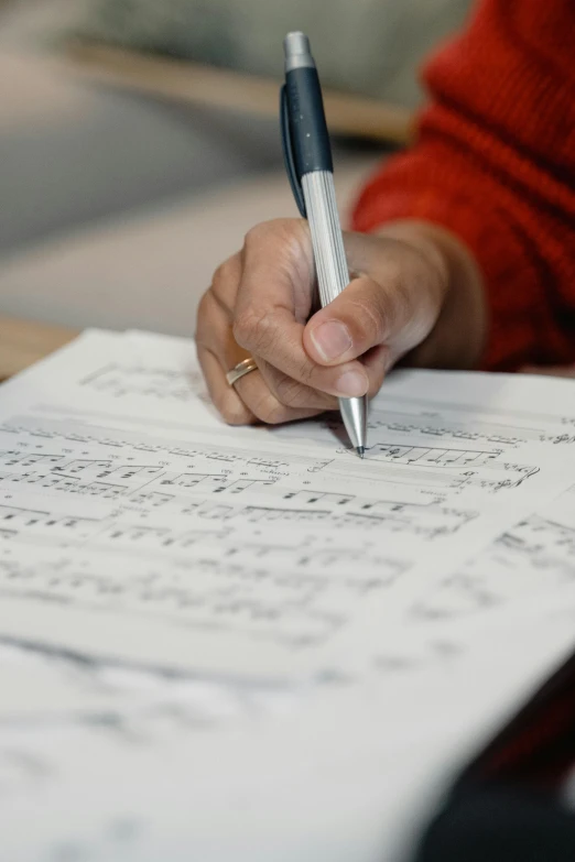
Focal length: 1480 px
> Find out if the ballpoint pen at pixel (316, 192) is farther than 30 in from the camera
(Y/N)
N
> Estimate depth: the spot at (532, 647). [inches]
13.3
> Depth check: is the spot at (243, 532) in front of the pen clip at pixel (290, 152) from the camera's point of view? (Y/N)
Y
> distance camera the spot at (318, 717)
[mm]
324
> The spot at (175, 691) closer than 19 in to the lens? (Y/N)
Y
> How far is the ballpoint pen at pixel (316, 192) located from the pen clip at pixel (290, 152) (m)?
0.021
